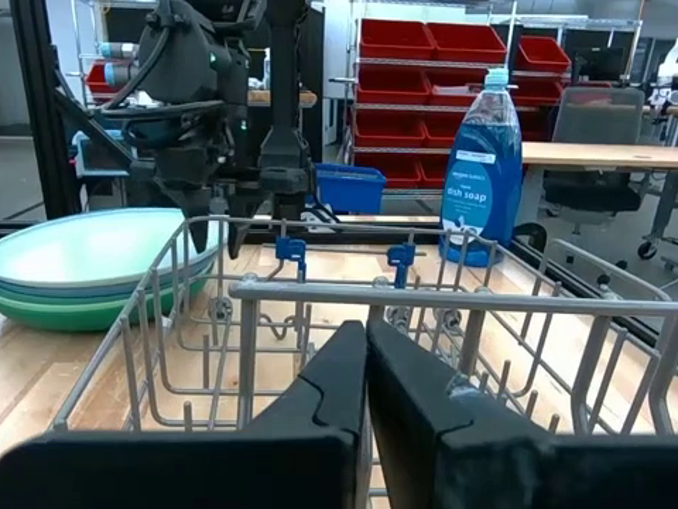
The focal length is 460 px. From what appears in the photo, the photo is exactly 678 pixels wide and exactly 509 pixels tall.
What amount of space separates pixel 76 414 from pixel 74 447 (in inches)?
15.13

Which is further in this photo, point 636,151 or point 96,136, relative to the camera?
point 636,151

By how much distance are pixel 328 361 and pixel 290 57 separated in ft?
2.088

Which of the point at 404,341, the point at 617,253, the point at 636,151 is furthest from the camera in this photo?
the point at 617,253

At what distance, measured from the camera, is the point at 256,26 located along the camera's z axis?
1.363ft

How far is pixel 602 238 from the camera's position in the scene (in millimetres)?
3120

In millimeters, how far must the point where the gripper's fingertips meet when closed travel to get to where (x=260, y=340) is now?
377

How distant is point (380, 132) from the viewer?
3.470m

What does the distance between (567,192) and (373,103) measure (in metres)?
1.502

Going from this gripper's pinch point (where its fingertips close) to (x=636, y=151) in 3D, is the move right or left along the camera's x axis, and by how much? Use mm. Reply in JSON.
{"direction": "right", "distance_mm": 1479}

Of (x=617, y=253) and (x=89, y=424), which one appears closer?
(x=89, y=424)

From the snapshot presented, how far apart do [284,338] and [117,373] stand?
0.162 metres

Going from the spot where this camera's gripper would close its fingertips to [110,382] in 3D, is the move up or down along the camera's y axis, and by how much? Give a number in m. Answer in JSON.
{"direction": "down", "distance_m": 0.093}

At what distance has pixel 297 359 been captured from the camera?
0.435 metres

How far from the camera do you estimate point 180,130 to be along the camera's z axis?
382 millimetres

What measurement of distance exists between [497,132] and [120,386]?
569 mm

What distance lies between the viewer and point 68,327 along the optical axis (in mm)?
431

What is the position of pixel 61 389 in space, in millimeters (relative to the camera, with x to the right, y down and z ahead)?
(-238, 116, 378)

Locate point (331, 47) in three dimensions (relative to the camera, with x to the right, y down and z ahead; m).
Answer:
(-0.065, -1.639, 3.634)

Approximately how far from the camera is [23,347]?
43.4 centimetres

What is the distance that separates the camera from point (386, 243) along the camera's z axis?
777 millimetres

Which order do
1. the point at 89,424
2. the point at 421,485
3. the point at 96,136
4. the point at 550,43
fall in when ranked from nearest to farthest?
the point at 421,485 → the point at 89,424 → the point at 96,136 → the point at 550,43

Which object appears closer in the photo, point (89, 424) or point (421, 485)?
point (421, 485)

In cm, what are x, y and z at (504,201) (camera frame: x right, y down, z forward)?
(23.7, -7.6, 67.0)

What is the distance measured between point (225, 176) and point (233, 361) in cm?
18.0

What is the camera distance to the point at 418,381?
7.3cm

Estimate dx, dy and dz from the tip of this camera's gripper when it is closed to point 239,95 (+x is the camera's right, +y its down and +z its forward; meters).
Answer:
(-0.095, -0.163, 0.302)
